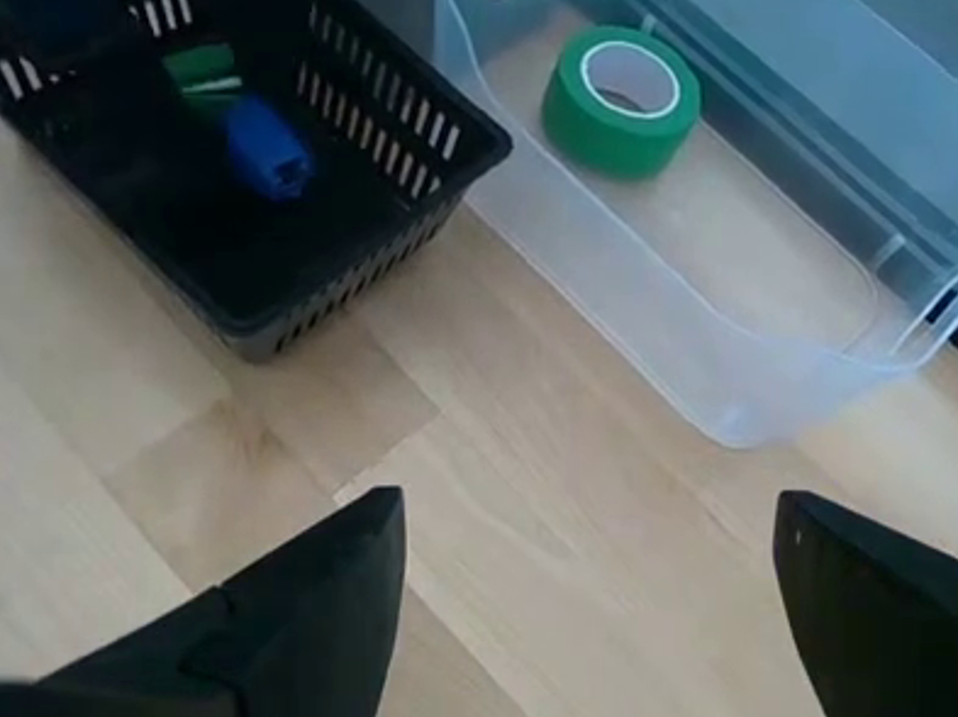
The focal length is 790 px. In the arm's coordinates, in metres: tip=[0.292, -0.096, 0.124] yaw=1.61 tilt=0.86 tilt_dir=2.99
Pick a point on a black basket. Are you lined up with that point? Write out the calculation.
Black basket: pixel (269, 262)
Where the gripper would land, going straight down: (456, 671)
Offset right in the image: about -0.072 m
Offset up in the image: about 0.133 m
Image right, in the arm's axes = (cos(yaw), sin(yaw)) = (cos(1.61), sin(1.61)) = (-0.039, 0.999)
Image up, in the arm's axes = (-sin(yaw), cos(yaw)) = (-0.999, -0.039)
Move = offset right * image right + offset up * image up = -0.072 * (-0.039, 0.999) + 0.133 * (-0.999, -0.039) = (-0.130, -0.077) m
New position = tip + move = (0.292, -0.096) + (-0.130, -0.077) = (0.162, -0.173) m
Length of the move = sqrt((-0.130)^2 + (-0.077)^2) = 0.151 m
Lined up (within 0.02 m)? 0.151 >= 0.02, so no
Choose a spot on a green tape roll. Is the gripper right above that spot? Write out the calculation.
Green tape roll: pixel (620, 101)
Where the gripper would land, going straight down: (456, 671)
Offset right in the image: about 0.059 m
Offset up in the image: about 0.231 m
Image right, in the arm's axes = (cos(yaw), sin(yaw)) = (cos(1.61), sin(1.61)) = (-0.039, 0.999)
Image up, in the arm's axes = (-sin(yaw), cos(yaw)) = (-0.999, -0.039)
Move = offset right * image right + offset up * image up = 0.059 * (-0.039, 0.999) + 0.231 * (-0.999, -0.039) = (-0.233, 0.050) m
New position = tip + move = (0.292, -0.096) + (-0.233, 0.050) = (0.059, -0.046) m
Length of the move = sqrt((-0.233)^2 + 0.050^2) = 0.238 m
Lined up (within 0.02 m)? 0.238 >= 0.02, so no
